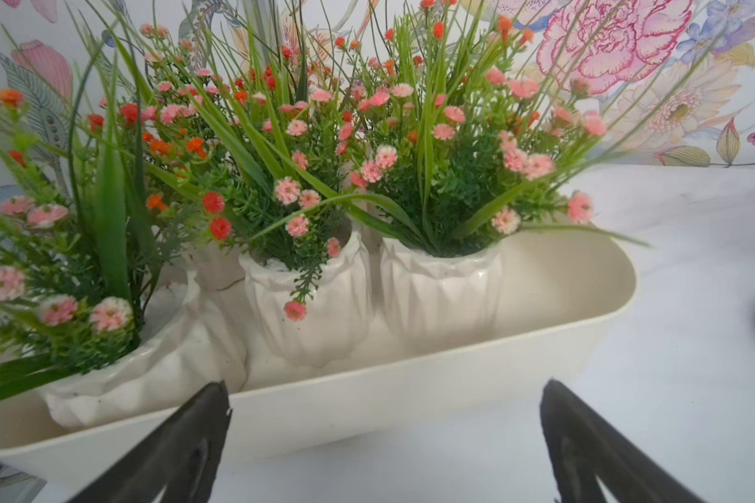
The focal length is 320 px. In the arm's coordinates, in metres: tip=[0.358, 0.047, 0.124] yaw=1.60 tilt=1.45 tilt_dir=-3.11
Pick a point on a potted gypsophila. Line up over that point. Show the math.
Potted gypsophila: pixel (112, 363)
Spot straight below the gripper: below the picture
Gap right in the picture ≈ -0.131 m
Gap up in the picture ≈ 0.040 m
Picture right, in the arm's axes = (cos(yaw), sin(yaw)) = (cos(1.60), sin(1.60)) = (-0.029, 1.000)
Picture up, in the arm's axes = (-sin(yaw), cos(yaw)) = (-1.000, -0.029)
Move = gap right * picture right + gap up * picture up = -0.131 * (-0.029, 1.000) + 0.040 * (-1.000, -0.029) = (-0.036, -0.132) m
Target = tip + move = (0.358, 0.047) + (-0.036, -0.132) = (0.322, -0.085) m
Length of the move = sqrt((-0.036)^2 + (-0.132)^2) = 0.137 m
Lined up before the move (within 0.02 m)? 0.137 >= 0.02, so no
